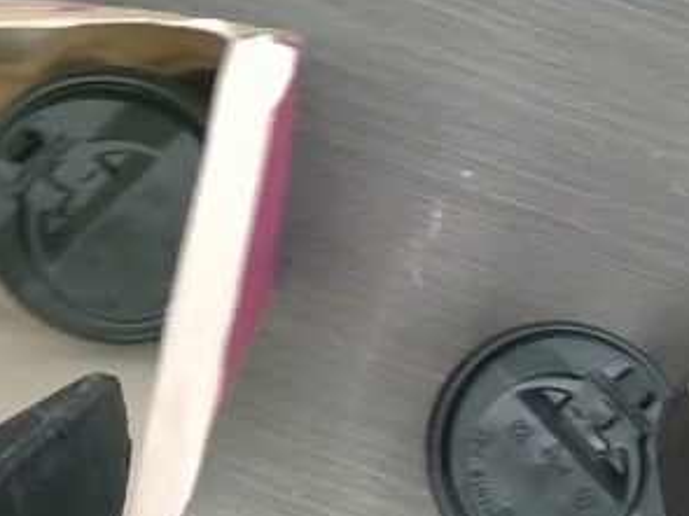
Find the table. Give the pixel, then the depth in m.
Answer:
[391,248], 0.447 m

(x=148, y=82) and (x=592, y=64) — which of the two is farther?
(x=592, y=64)

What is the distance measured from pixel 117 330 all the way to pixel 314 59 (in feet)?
0.606

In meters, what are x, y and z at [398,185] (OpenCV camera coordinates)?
(0.025, -0.032, 0.452)

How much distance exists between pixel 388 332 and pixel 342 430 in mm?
47

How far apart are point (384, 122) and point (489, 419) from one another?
0.563 feet

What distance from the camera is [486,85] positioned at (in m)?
0.460

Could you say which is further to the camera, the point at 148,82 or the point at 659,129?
the point at 659,129

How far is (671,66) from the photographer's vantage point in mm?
461

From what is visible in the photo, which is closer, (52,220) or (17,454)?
(17,454)

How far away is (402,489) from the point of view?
1.408 feet

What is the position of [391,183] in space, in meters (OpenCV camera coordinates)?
(0.022, -0.033, 0.452)

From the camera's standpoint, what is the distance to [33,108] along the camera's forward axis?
337 millimetres

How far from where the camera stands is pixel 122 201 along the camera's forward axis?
33.2 centimetres

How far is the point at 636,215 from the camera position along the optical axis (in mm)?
449

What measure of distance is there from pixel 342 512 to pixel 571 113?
20.5cm

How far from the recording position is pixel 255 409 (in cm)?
43.6

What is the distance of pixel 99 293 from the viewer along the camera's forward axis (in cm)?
32.8
